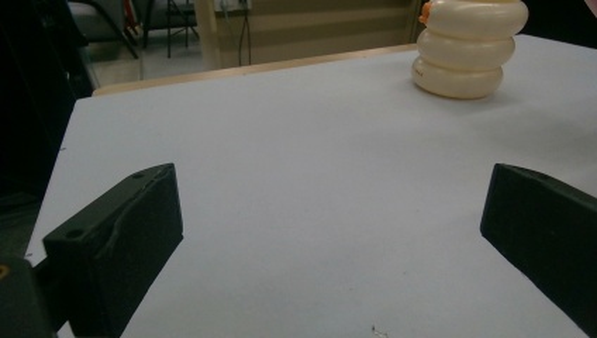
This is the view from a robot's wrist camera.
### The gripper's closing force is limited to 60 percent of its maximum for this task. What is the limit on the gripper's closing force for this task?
The closing force is limited to 60 percent of the gripper's maximum.

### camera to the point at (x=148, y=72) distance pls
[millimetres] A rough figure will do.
2543 millimetres

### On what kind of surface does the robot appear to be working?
A white tabletop

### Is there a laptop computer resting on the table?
No, there is no laptop computer on the table.

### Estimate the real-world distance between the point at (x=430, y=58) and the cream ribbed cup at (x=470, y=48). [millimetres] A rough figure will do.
42 millimetres

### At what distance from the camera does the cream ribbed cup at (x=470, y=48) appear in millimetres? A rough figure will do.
319 millimetres

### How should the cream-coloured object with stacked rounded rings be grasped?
Gently, around its sides

